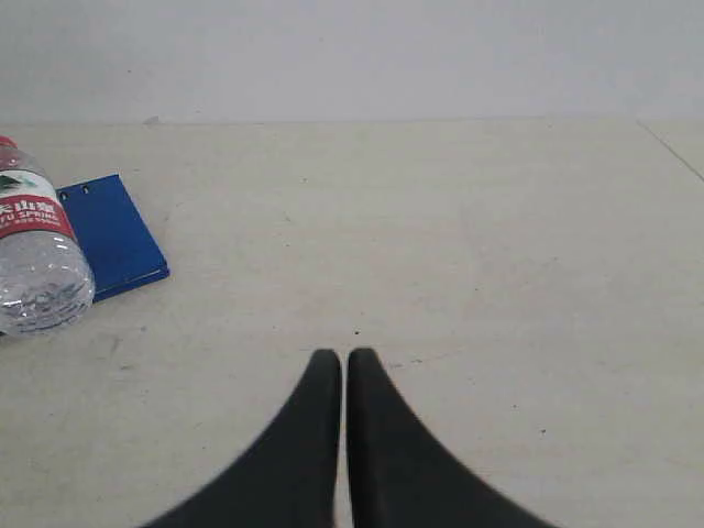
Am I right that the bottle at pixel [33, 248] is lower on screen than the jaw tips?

no

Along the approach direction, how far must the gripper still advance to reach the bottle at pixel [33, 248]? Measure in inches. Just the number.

8.5

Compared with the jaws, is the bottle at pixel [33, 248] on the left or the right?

left

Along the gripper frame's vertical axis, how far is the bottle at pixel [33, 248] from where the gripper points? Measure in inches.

1.9 down

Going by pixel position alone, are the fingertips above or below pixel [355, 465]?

above

